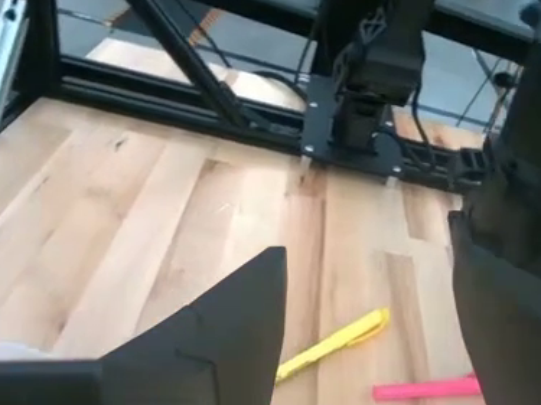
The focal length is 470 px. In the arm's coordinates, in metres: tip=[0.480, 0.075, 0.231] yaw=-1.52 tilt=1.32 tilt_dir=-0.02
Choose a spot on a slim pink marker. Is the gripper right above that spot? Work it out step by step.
Slim pink marker: at (463, 385)
Going straight down, the gripper lands: below the picture
Gap right in the picture ~ 0.163 m
Gap up in the picture ~ 0.131 m
Picture right, in the arm's axes = (cos(yaw), sin(yaw)) = (cos(-1.52), sin(-1.52)) = (0.051, -0.999)
Picture up, in the arm's axes = (-sin(yaw), cos(yaw)) = (0.999, 0.051)
Move = gap right * picture right + gap up * picture up = 0.163 * (0.051, -0.999) + 0.131 * (0.999, 0.051) = (0.139, -0.156) m
Goal = tip + move = (0.480, 0.075) + (0.139, -0.156) = (0.619, -0.081) m
Length of the move = sqrt(0.139**2 + (-0.156)**2) = 0.209 m
Lined up (within 0.02 m)? 0.209 >= 0.02, so no
